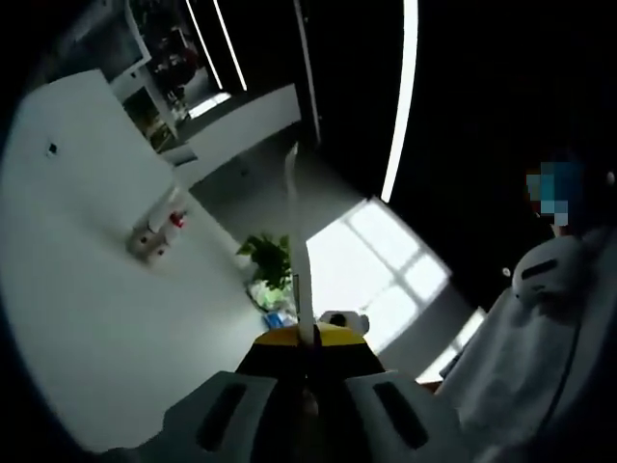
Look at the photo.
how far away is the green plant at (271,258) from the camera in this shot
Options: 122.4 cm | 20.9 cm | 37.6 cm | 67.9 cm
122.4 cm
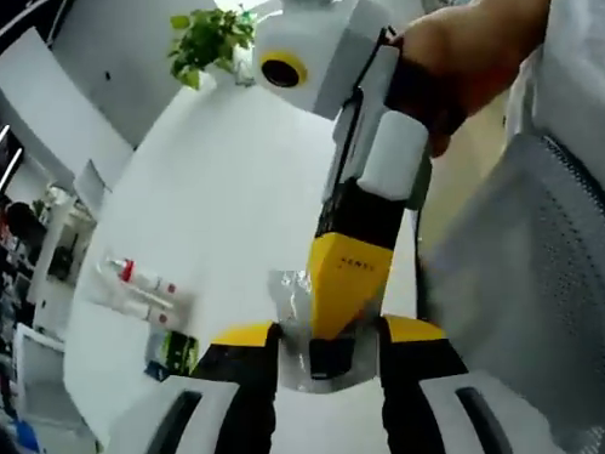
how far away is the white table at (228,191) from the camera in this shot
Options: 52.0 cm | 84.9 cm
52.0 cm
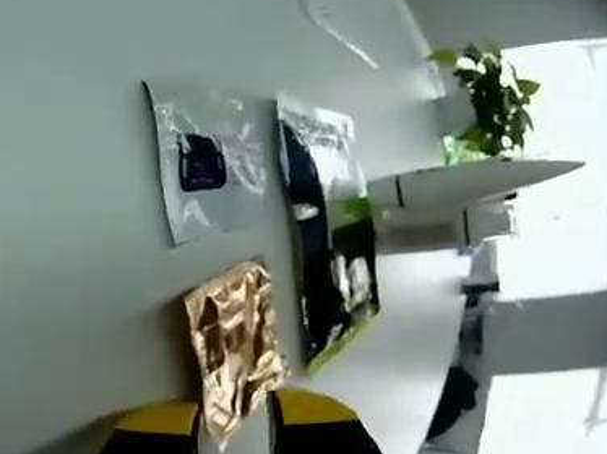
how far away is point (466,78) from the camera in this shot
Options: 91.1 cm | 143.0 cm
91.1 cm
